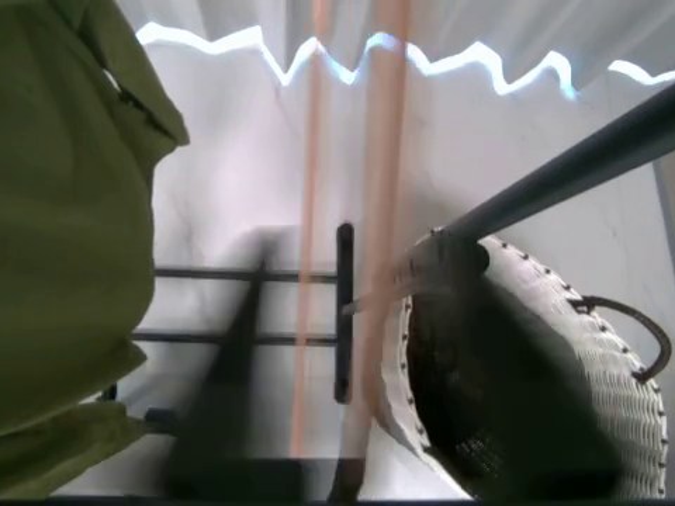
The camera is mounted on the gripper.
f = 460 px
### Which of these is closer to the viewer: point x=657, y=456 or point x=587, y=66?
Point x=657, y=456 is closer.

### Point x=241, y=266 from point x=353, y=280, distance? Roughly is fine.
Roughly 265 mm.

### What depth would a depth sensor at the camera report for point x=355, y=103? Roughly is fine.
Roughly 1144 mm.

### What distance separates point x=241, y=266 from the camera? Roughly is fine.
That's 1050 mm.

